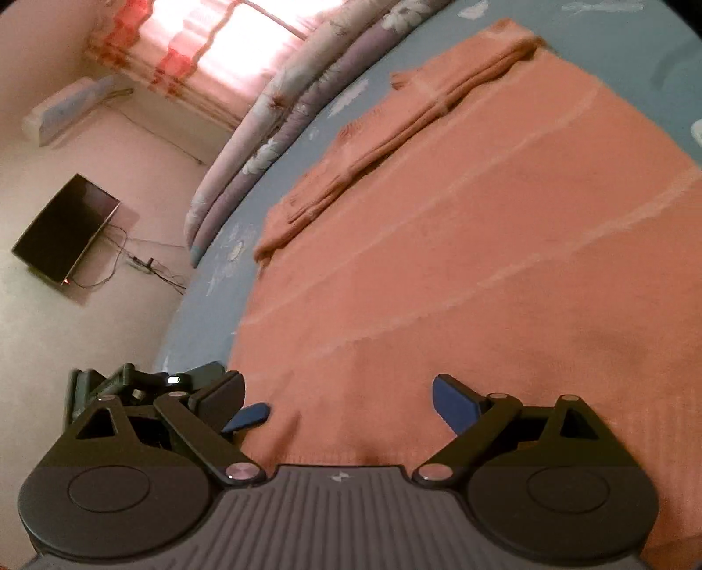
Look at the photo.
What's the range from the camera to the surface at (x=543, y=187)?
I'd say 16.4 centimetres.

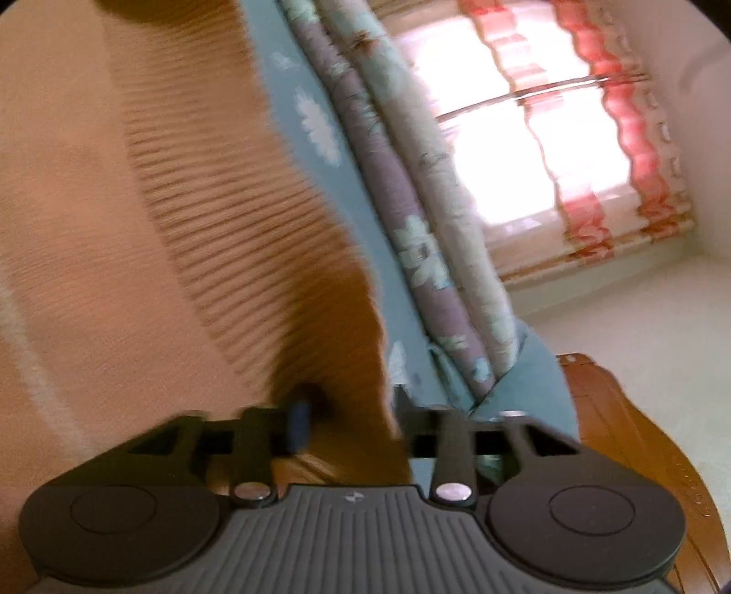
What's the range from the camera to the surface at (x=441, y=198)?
I'd say 66.9 centimetres.

